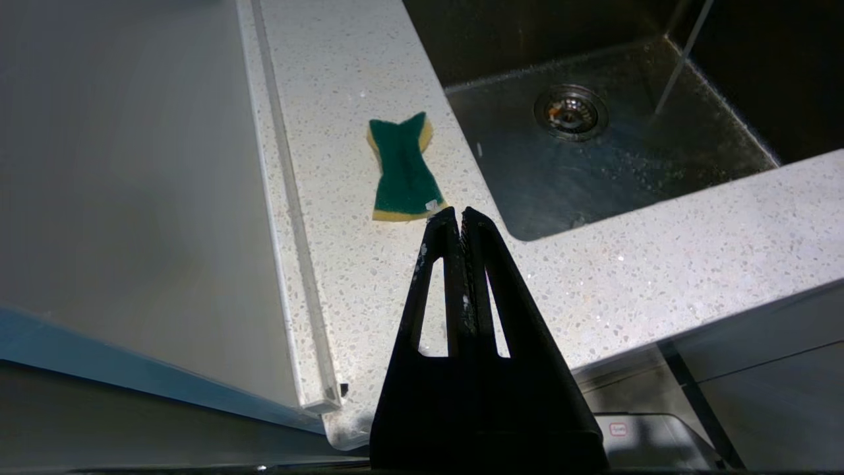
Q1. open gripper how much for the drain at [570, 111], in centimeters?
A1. Around 11 centimeters, I'd say.

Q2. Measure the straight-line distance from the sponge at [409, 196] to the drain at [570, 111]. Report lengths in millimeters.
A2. Around 433 millimeters, point to point.

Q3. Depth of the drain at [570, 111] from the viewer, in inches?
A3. Looks like 26 inches.

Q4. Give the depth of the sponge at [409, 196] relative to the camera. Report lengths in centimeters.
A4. 35 centimeters.

